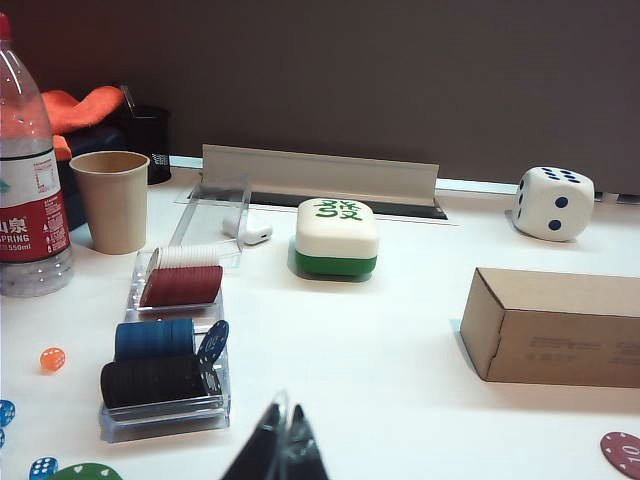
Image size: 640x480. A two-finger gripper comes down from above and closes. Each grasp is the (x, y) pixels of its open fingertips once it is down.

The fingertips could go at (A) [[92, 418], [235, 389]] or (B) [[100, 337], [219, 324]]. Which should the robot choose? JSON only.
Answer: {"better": "A", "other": "misses"}

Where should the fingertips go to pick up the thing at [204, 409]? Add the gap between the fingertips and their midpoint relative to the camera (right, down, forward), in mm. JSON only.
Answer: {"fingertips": [[96, 392], [236, 375]], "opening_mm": 90, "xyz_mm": [-109, 98, 313]}

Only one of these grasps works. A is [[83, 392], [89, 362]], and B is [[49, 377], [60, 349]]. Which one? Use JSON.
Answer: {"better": "B", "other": "misses"}

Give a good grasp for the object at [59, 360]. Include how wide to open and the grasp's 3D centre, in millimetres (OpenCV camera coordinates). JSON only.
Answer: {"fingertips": [[24, 380], [80, 346]], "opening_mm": 44, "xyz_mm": [-200, 89, 332]}

